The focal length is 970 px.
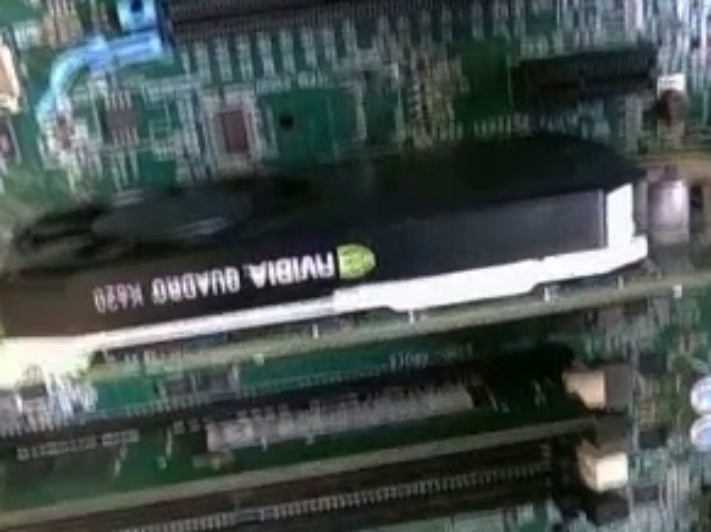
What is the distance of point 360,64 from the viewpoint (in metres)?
0.191

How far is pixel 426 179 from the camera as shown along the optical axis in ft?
0.500

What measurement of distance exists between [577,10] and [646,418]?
91 mm

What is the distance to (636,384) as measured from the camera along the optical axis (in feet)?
0.715

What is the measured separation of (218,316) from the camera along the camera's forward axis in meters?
0.128

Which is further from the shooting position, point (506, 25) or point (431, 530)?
point (431, 530)

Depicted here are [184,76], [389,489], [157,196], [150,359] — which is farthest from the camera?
[389,489]

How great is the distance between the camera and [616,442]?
20.6cm

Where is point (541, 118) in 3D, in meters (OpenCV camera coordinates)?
(0.037, -0.029, 0.198)

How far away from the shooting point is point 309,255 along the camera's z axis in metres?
0.127

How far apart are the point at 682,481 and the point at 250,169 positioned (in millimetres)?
126

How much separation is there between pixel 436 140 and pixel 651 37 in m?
0.046

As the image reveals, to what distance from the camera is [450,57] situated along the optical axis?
19.3 cm

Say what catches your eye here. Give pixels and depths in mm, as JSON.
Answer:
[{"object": "black graphics card", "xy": [318, 247], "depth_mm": 127}]

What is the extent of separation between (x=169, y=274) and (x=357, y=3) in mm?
75

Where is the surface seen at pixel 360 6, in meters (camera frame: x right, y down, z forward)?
(0.001, -0.046, 0.179)

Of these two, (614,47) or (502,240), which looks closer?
(502,240)

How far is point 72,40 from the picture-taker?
7.24 inches
